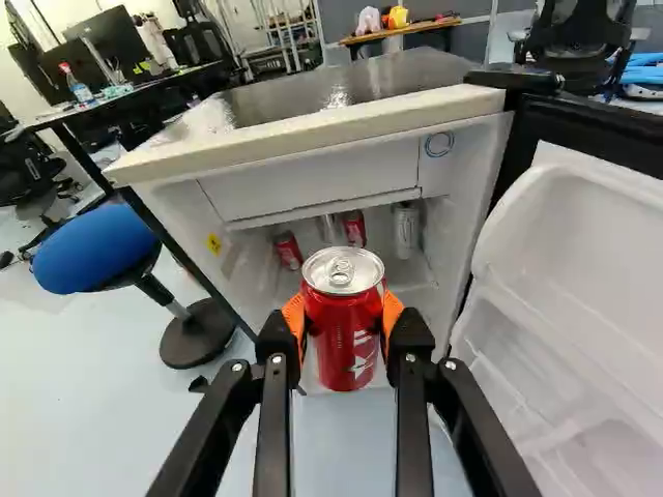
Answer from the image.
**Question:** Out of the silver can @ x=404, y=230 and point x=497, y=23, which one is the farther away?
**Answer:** Point x=497, y=23, it's more distant.

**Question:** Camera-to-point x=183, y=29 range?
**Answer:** I'd estimate 1964mm.

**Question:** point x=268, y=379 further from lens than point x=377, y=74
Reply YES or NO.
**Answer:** NO

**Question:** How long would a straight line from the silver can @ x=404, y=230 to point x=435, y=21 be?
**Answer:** Around 2719mm, point to point.

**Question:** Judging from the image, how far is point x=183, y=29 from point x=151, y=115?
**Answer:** Close to 977mm.

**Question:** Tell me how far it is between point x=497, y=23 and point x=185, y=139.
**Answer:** About 3293mm.

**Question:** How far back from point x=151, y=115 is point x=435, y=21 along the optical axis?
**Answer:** Depth difference is 566mm.

